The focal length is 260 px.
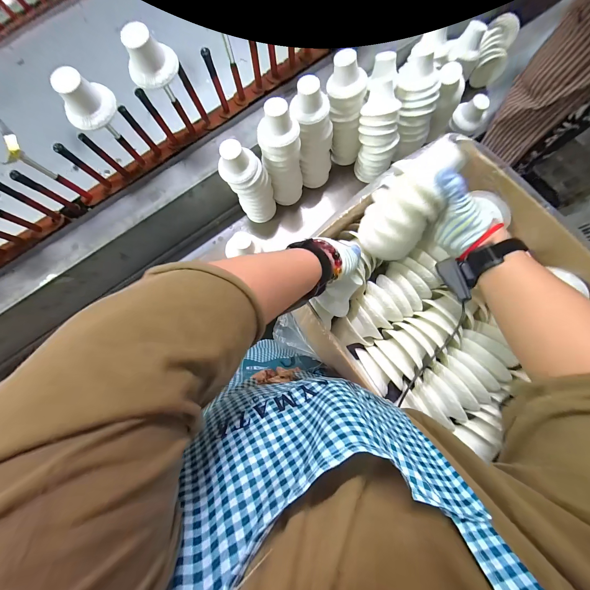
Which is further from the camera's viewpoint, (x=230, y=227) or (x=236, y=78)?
(x=230, y=227)

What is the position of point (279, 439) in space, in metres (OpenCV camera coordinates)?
(-0.012, 0.111, 0.196)

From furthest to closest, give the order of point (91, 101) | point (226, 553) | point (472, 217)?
point (91, 101) → point (472, 217) → point (226, 553)

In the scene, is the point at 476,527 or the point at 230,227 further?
the point at 230,227

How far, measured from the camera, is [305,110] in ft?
1.980

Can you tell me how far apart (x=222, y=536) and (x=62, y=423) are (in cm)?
10.3

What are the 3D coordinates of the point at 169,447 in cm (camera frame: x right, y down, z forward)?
(-6.7, 8.2, 13.7)

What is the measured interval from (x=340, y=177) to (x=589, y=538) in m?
0.888

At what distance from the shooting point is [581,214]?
43.82 inches

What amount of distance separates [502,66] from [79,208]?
1330 millimetres

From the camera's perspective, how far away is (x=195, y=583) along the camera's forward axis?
4.93 inches

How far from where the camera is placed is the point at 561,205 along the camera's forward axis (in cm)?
152.9

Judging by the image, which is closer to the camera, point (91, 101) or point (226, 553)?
point (226, 553)

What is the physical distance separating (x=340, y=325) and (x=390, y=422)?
0.781 ft

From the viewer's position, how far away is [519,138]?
31.96 inches

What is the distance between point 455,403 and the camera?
1.363 feet

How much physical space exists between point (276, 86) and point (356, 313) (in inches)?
26.74

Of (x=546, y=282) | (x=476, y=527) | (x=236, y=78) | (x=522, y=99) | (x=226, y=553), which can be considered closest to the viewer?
(x=226, y=553)

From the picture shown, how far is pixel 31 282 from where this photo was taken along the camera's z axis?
2.107ft

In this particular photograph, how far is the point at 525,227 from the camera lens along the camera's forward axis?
18.22 inches

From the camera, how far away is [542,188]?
1.463 metres

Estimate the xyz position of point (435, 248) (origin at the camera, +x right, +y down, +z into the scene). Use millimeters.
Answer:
(249, -83, 455)

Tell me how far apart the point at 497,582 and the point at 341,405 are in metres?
0.118
